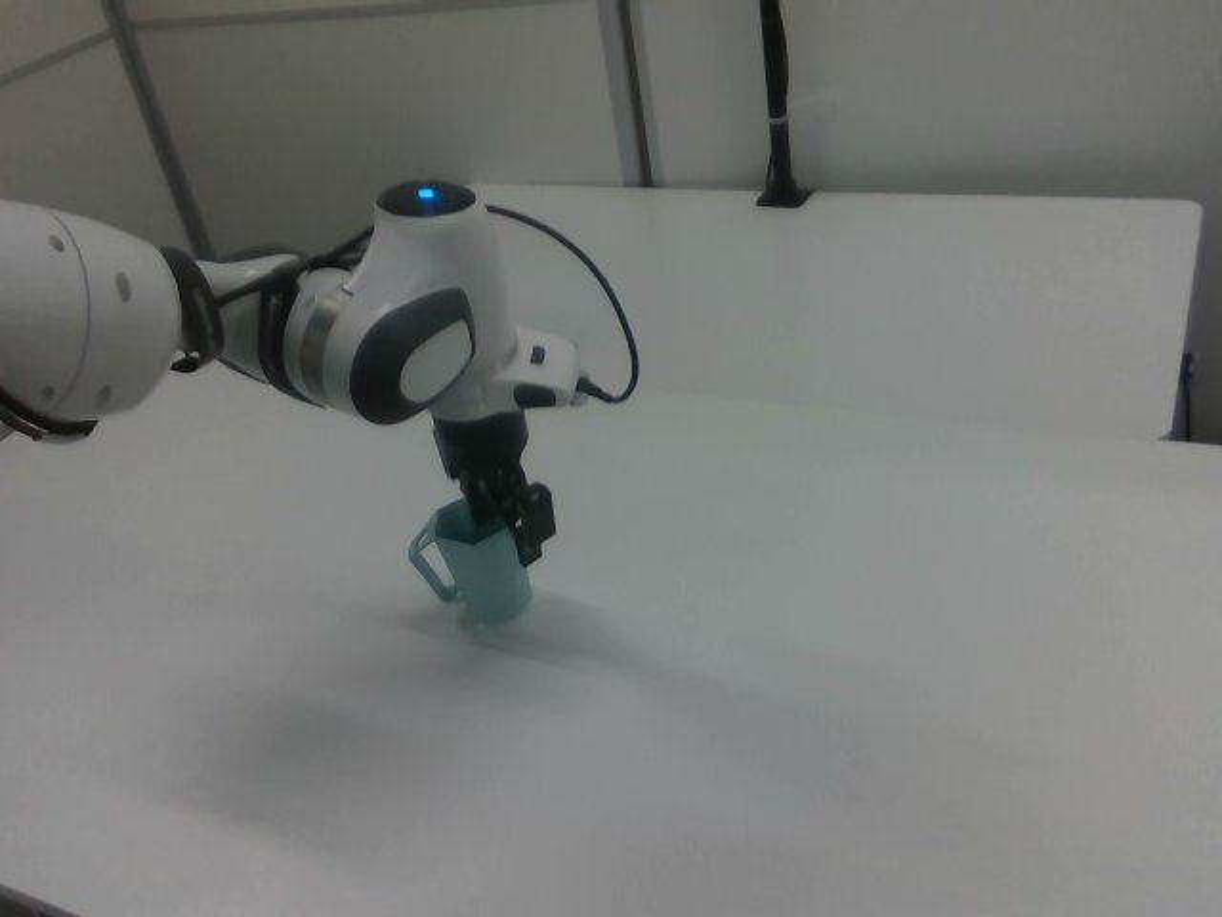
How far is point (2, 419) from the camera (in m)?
0.562
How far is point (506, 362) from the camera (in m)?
0.878
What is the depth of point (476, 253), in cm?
81.0
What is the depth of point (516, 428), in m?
0.931
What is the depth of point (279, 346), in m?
0.785
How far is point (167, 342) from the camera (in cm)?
60.3
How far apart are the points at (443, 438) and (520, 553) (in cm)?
13.5
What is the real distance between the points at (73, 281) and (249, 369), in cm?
27.0
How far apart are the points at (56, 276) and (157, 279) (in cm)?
6.0
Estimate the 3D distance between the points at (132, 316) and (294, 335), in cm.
20.2
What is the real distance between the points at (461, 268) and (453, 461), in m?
0.191
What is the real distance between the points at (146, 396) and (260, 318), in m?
0.188
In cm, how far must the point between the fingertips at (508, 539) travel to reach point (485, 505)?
3.9
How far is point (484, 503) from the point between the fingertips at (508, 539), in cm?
4.1
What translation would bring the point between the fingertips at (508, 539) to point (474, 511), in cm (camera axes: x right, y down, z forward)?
-3.1, -2.6, 0.4
